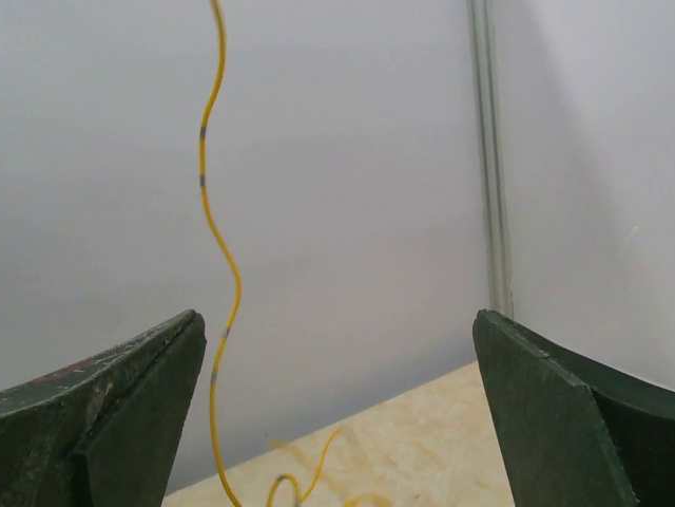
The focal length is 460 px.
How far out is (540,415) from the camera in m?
0.098

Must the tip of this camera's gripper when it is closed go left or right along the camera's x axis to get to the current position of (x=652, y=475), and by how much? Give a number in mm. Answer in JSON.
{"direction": "right", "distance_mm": 43}

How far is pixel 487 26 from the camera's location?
817 millimetres

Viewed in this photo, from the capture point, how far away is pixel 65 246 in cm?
59.0

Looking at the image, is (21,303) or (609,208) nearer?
(21,303)

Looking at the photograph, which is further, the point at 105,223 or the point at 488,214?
the point at 488,214

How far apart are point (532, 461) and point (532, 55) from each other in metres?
0.797

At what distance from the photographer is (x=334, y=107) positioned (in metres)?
0.722

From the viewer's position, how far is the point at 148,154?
61.6cm

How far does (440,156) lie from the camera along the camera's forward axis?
823 millimetres

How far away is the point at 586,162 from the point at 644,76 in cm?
14.4

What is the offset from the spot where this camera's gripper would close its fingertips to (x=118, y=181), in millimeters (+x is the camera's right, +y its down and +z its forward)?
(-287, -116, 456)

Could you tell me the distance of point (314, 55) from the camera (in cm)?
69.7

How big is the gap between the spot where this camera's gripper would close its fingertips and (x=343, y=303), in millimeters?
629

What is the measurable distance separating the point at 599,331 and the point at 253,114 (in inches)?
26.09

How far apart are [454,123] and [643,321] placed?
0.454 meters

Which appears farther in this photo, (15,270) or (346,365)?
(346,365)

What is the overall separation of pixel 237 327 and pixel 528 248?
1.807ft

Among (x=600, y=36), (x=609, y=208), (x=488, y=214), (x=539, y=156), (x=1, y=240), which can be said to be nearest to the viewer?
(x=1, y=240)

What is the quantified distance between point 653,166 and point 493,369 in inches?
25.39

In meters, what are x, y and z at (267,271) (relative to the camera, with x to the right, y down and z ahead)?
(-0.107, 0.029, 0.710)

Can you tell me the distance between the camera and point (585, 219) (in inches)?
28.69

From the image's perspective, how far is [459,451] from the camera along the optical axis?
62.8cm

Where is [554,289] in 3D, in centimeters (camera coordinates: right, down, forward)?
(39.8, 6.7, 82.0)

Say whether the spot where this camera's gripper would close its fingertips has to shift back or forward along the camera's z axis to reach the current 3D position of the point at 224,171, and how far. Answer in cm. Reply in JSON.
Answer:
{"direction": "forward", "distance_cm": 51.3}

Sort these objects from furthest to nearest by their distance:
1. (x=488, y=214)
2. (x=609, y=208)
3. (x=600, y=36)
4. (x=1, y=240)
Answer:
1. (x=488, y=214)
2. (x=609, y=208)
3. (x=600, y=36)
4. (x=1, y=240)

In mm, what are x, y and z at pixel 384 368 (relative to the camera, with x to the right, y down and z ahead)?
(86, 209, 828)
